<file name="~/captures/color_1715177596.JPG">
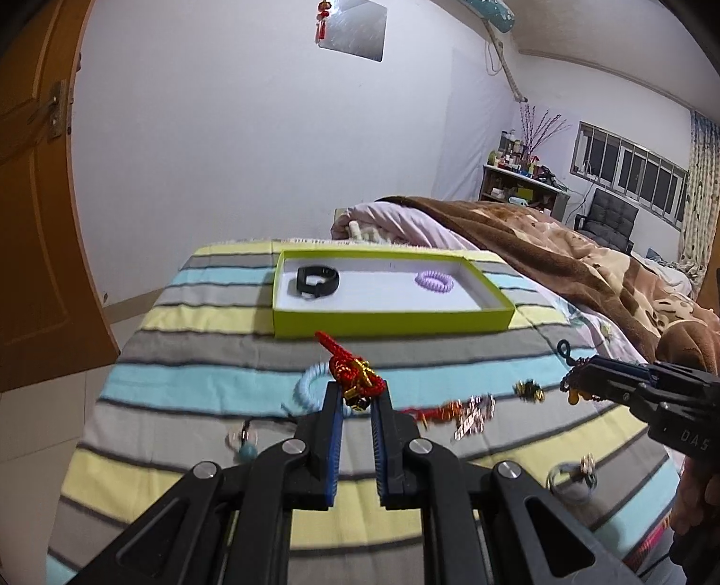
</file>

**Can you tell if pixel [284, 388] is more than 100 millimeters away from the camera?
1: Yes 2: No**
1

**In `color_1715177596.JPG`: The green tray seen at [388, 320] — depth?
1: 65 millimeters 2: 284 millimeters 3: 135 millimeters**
2

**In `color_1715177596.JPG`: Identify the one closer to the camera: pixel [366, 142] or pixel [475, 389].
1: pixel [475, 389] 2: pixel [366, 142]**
1

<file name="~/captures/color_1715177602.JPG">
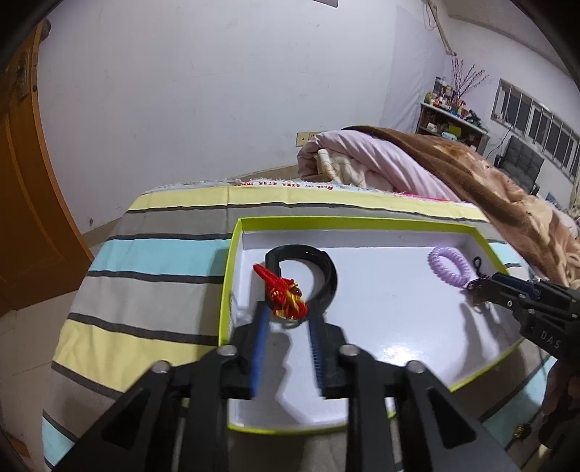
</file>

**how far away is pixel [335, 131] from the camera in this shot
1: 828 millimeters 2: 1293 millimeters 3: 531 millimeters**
3

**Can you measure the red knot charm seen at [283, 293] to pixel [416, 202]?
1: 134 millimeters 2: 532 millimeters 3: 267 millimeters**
3

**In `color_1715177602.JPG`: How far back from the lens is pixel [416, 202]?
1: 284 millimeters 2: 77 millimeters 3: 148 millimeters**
1

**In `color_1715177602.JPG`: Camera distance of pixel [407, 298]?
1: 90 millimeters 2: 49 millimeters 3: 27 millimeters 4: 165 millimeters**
4

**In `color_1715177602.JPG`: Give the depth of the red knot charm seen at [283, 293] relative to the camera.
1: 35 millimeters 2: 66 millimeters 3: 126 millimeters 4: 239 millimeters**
3

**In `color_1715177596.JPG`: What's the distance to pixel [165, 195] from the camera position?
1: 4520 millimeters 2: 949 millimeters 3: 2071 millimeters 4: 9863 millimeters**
2

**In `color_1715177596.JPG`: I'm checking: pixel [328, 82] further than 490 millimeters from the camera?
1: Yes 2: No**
1

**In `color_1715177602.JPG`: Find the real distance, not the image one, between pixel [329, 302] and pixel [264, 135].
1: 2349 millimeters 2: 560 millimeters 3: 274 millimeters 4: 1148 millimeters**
4

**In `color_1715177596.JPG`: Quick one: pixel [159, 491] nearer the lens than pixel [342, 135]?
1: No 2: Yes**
2

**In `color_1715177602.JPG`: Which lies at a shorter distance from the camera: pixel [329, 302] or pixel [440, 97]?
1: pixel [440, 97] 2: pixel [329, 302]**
2

